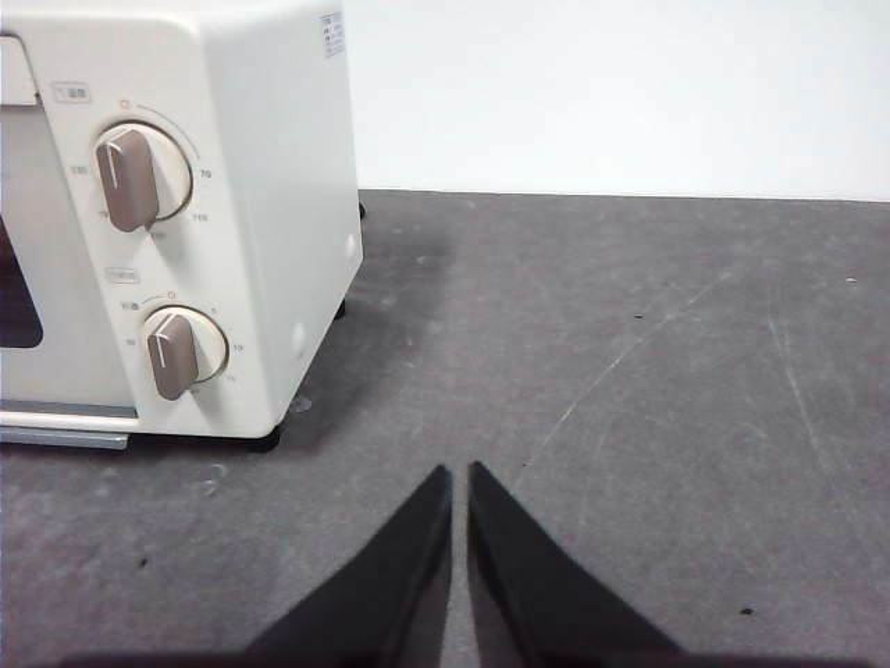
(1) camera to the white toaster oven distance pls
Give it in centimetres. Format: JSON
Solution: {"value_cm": 24.4}
